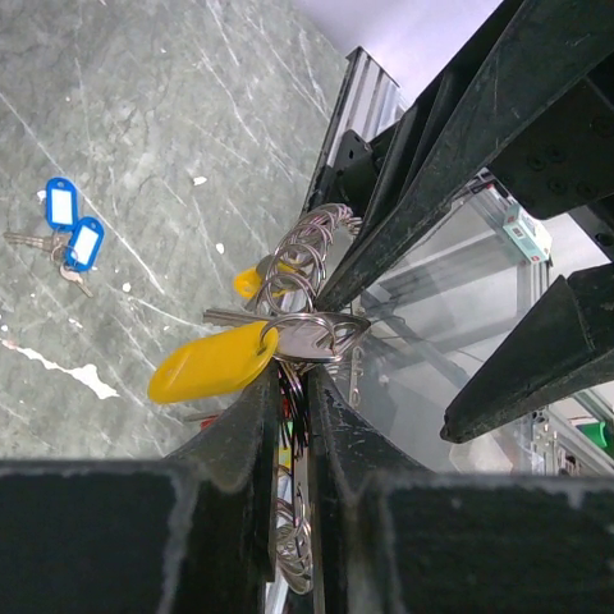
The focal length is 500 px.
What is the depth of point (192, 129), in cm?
50.8
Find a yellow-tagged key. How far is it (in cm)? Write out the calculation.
Pixel: (221, 363)
Edges: (205, 338), (222, 393)
Size in pixels = √((222 - 205)² + (393 - 338)²) = 58 px
True size ≈ 1.6 cm
Distance from the camera = focal length × true size / size in pixels = 500 × 1.6 / 58 = 13.8 cm
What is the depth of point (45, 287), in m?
0.370
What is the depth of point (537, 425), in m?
0.794
